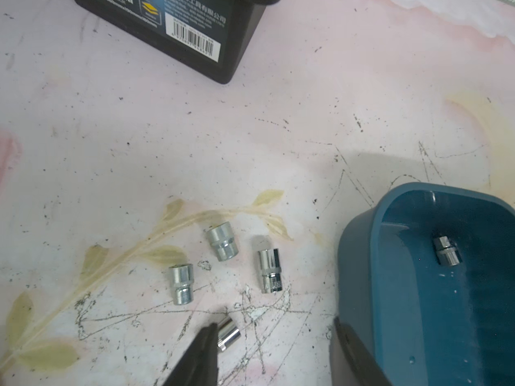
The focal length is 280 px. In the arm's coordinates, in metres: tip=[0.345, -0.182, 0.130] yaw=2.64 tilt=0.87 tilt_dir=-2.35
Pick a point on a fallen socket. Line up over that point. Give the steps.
Fallen socket: pixel (228, 335)
Going straight down, the gripper lands at: (226, 319)
Offset right in the picture ≈ 0.000 m
Offset up in the picture ≈ -0.009 m
Picture right, in the arm's axes = (cos(yaw), sin(yaw)) = (cos(2.64), sin(2.64)) = (-0.877, 0.481)
Picture up, in the arm's axes = (-sin(yaw), cos(yaw)) = (-0.481, -0.877)
Move = offset right × picture right + offset up × picture up = 0.000 × (-0.877, 0.481) + (-0.009) × (-0.481, -0.877) = (0.004, 0.008) m
New position = tip + move = (0.345, -0.182) + (0.004, 0.008) = (0.349, -0.174) m
Distance to move = √(0.004² + 0.008²) = 0.009 m
Lined up before moving (within 0.02 m)? 0.009 < 0.02, so yes
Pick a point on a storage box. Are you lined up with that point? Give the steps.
Storage box: pixel (462, 328)
Going straight down, the gripper lands at: (226, 319)
Offset right in the picture ≈ 0.213 m
Offset up in the picture ≈ -0.012 m
Picture right, in the arm's axes = (cos(yaw), sin(yaw)) = (cos(2.64), sin(2.64)) = (-0.877, 0.481)
Picture up, in the arm's axes = (-sin(yaw), cos(yaw)) = (-0.481, -0.877)
Move = offset right × picture right + offset up × picture up = 0.213 × (-0.877, 0.481) + (-0.012) × (-0.481, -0.877) = (-0.181, 0.113) m
New position = tip + move = (0.345, -0.182) + (-0.181, 0.113) = (0.164, -0.069) m
Distance to move = √((-0.181)² + 0.113²) = 0.213 m
Lined up (within 0.02 m)? 0.213 ≥ 0.02, so no
